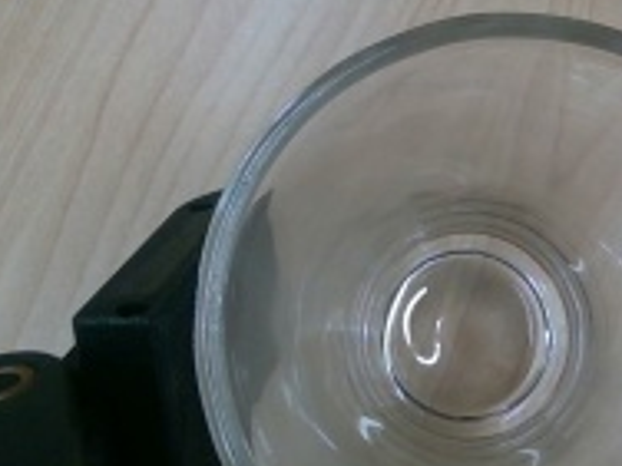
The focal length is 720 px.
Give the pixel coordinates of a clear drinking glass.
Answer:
(514,312)

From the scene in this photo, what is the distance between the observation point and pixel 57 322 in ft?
0.67

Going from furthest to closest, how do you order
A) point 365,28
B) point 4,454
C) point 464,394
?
point 365,28, point 464,394, point 4,454

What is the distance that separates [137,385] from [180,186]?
13.5cm

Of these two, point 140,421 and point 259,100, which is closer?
point 140,421

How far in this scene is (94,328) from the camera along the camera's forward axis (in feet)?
0.25

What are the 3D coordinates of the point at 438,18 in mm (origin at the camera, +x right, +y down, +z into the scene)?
(37, -63, 204)

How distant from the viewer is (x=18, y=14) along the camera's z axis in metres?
0.22

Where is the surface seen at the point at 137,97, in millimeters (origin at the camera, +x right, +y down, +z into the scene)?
(-48, -39, 213)

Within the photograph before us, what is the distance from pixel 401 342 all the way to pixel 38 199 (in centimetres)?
11.0

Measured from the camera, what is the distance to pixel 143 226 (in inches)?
8.11

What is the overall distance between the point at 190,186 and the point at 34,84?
55 mm

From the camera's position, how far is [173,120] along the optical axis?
210 mm

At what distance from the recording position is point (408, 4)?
20.6cm

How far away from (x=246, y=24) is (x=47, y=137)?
64mm

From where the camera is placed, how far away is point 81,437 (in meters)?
0.07

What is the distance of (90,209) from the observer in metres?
0.21
